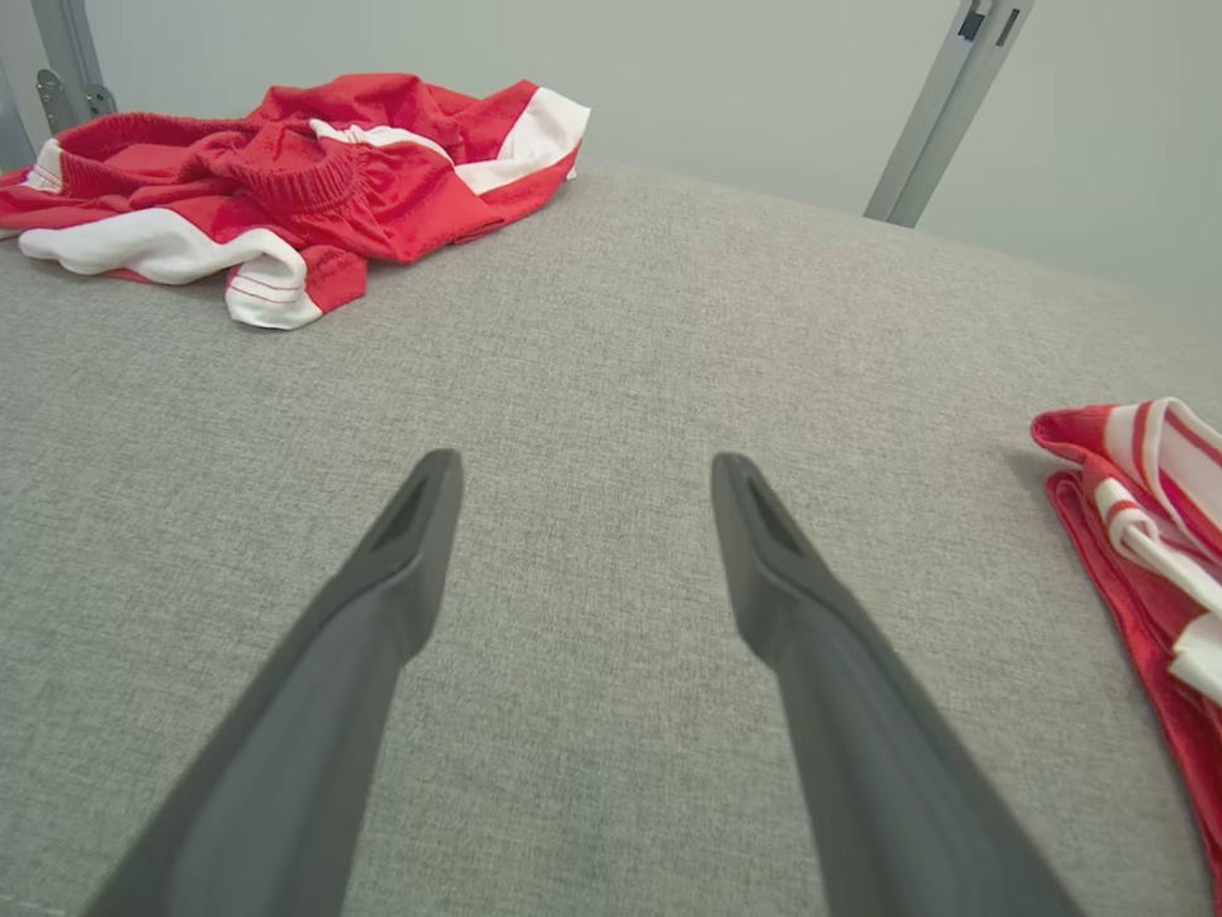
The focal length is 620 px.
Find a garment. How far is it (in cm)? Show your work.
Location: (378, 167)
Edge pixels: (23, 251), (575, 158)
Size in the image = √((575 − 23)² + (251 − 158)²) = 560 px
Real size ≈ 26.6 cm
Distance = focal length × real size / size in the image = 620 × 26.6 / 560 = 29.4 cm
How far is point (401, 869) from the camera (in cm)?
14.1
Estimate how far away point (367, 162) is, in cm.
29.2
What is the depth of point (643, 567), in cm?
19.3
